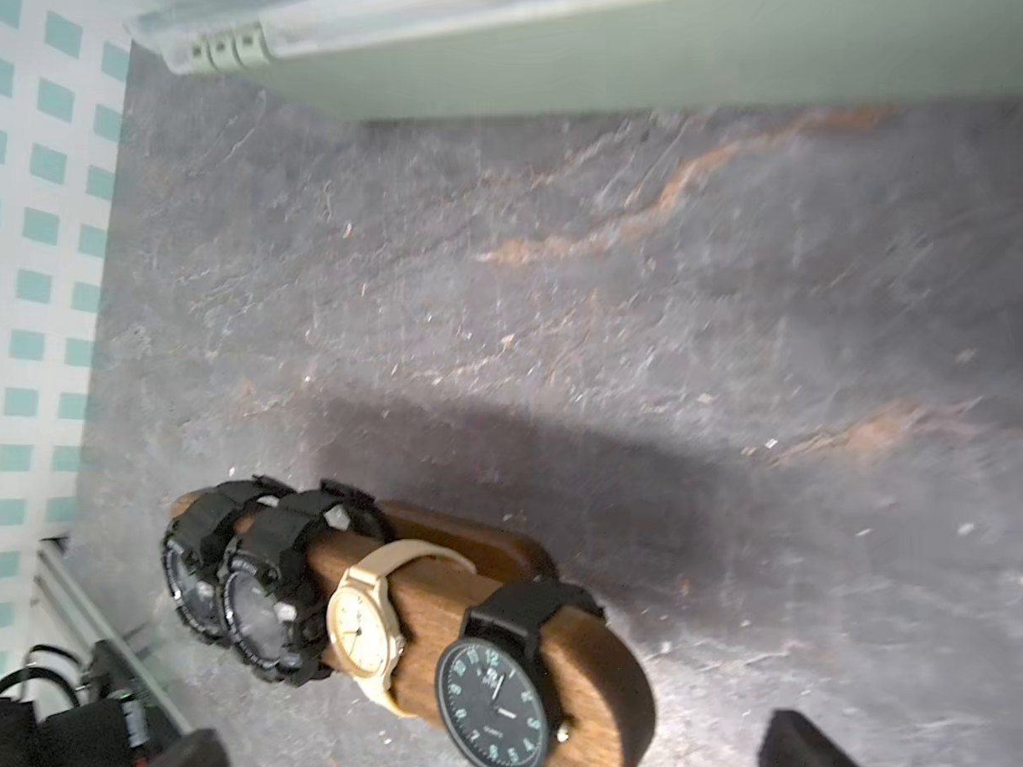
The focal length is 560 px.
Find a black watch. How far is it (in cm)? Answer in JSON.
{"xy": [199, 534], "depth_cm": 24.5}
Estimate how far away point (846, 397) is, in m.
0.19
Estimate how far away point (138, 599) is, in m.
0.52
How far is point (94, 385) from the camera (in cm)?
59.6
